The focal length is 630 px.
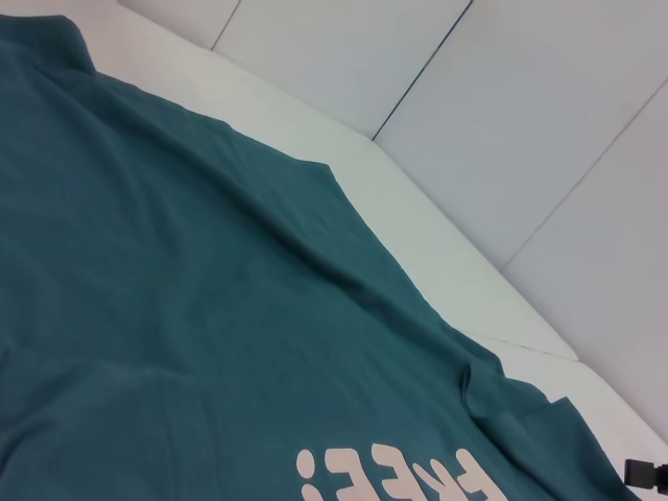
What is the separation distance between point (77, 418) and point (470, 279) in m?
0.678

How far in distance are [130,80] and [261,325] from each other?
13.81 inches

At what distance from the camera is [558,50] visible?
3.293 ft

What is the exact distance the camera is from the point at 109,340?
304 millimetres

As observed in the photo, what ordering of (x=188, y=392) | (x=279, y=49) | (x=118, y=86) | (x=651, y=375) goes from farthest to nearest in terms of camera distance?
(x=279, y=49), (x=651, y=375), (x=118, y=86), (x=188, y=392)

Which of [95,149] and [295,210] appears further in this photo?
[295,210]

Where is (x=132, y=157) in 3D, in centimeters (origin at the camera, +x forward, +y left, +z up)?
(47.8, 14.6, 7.3)

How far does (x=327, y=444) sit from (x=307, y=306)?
5.33 inches

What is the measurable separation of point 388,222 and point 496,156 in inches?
13.19

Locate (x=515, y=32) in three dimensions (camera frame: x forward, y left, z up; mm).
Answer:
(1065, -312, 369)

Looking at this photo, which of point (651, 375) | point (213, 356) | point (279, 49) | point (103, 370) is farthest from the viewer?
point (279, 49)

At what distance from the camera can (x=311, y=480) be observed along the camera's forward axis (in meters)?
0.312

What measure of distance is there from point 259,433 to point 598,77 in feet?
2.785

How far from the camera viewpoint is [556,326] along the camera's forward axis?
926 millimetres

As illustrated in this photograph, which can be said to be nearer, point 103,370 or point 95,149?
point 103,370

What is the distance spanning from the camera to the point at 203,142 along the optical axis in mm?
597

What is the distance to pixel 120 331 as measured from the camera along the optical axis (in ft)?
1.033

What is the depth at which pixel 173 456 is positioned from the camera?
0.254 m

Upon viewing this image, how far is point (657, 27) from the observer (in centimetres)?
90.5

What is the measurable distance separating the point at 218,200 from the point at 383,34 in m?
0.697

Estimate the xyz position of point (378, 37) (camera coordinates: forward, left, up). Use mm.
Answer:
(1095, -87, 374)

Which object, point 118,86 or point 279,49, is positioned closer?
point 118,86

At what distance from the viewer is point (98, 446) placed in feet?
0.745
